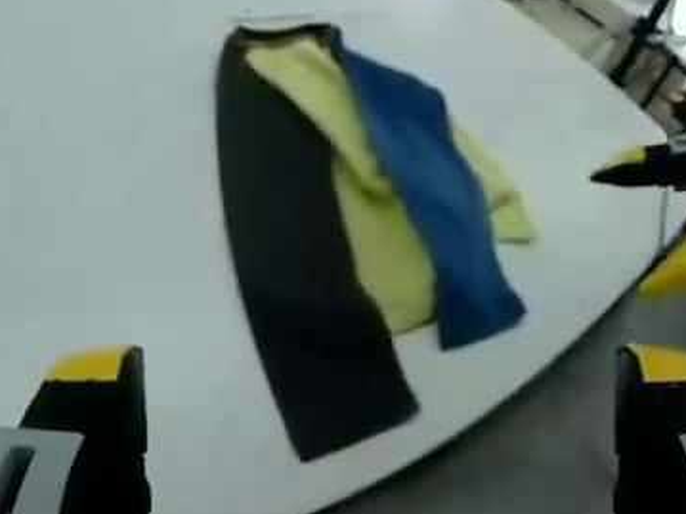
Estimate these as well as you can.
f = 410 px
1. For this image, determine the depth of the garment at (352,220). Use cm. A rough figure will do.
About 34 cm
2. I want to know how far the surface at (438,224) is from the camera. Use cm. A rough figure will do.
About 32 cm
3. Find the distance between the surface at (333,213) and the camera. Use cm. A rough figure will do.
About 33 cm
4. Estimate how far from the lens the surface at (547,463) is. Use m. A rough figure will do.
About 0.26 m
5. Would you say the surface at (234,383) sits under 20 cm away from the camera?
Nope
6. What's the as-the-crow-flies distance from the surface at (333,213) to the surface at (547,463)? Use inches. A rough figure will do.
About 11 in
